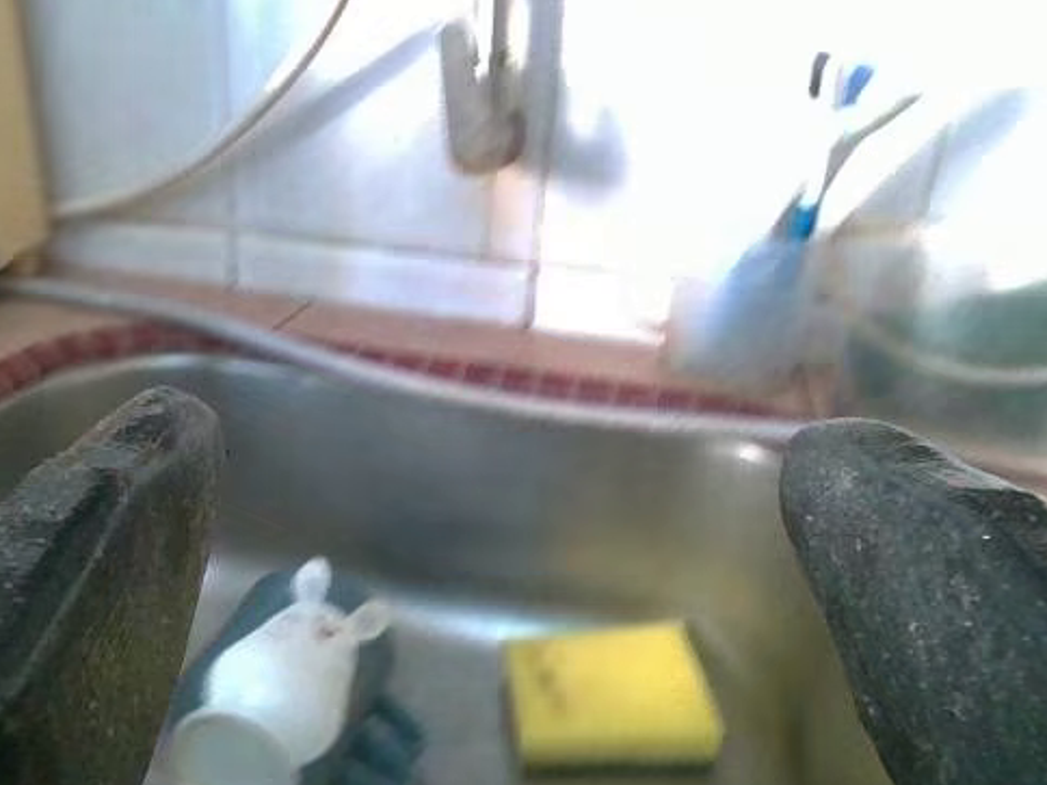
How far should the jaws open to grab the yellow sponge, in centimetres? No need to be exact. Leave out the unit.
9
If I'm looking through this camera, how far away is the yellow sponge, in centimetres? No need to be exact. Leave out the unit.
42
